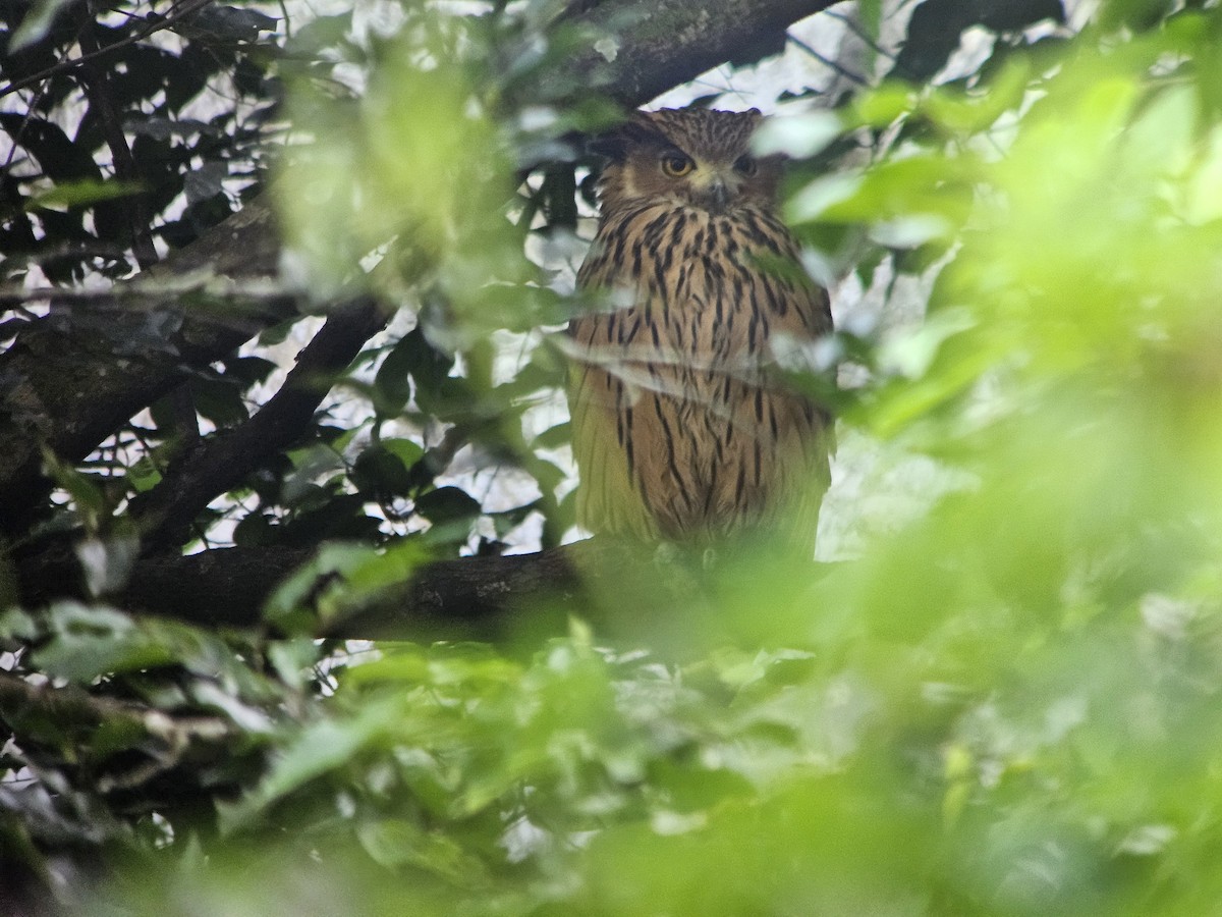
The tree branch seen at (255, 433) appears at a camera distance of 221.7 centimetres.
